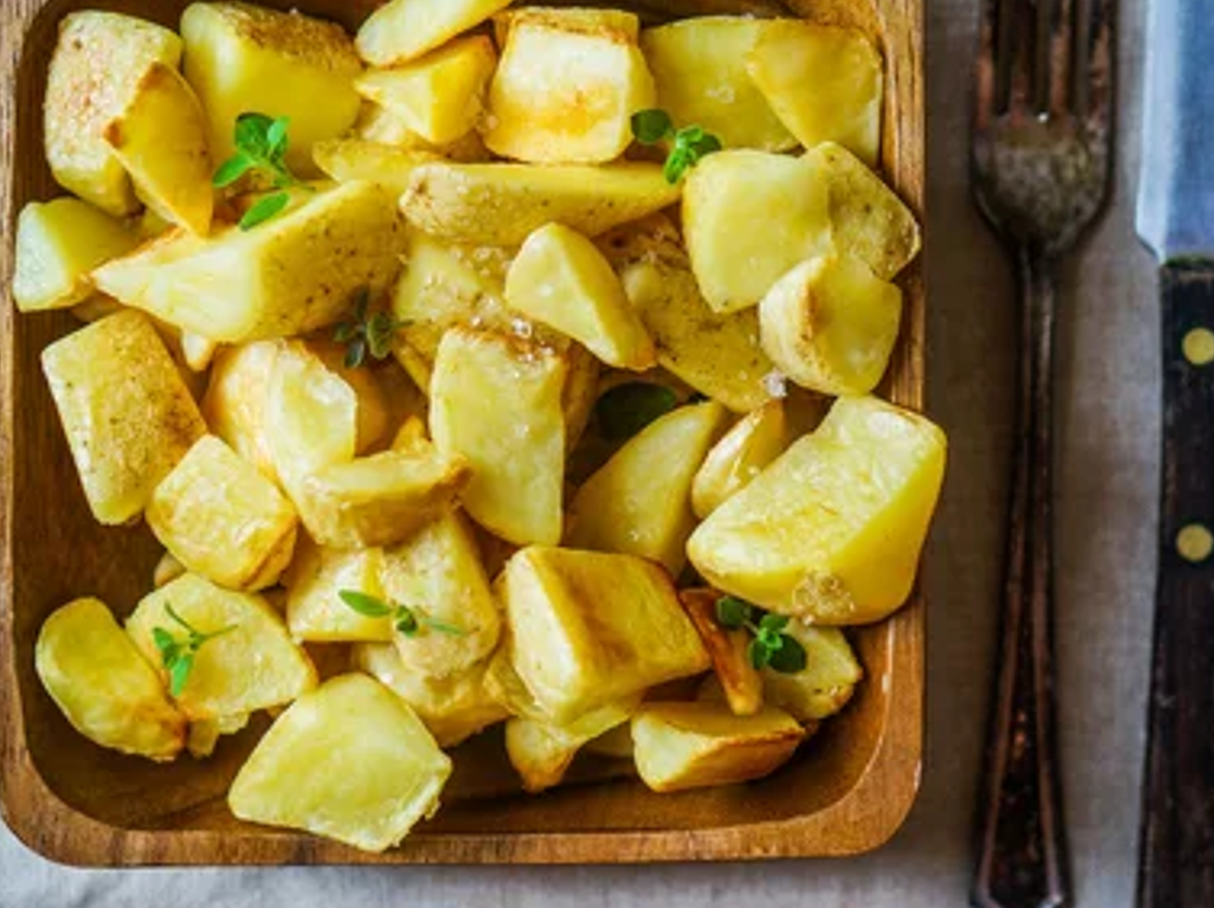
how far between the square wooden bowl located at 123,558 and the golden brown potato piece located at 529,198
(Unit: inches)
Answer: 4.2 inches
how far between the beige linen napkin located at 1106,497 and the table knife located at 1193,359
(Unit: inches)
Answer: 1.3 inches
how far between the metal fork located at 1038,233 and the potato wedge located at 268,268
(Unit: inches)
Answer: 6.0 inches
how far between the point at 462,59 and the point at 233,384
(Unit: inches)
Answer: 2.7 inches
how far between the point at 394,803 and the point at 1041,294
(Unit: inches)
Answer: 6.2 inches
Which is the more faraway one, the beige linen napkin or the golden brown potato piece located at 529,198?
Answer: the beige linen napkin
Please tell me the depth of the square wooden bowl as seen from the camera. (Unit: inches)
Answer: 17.0 inches
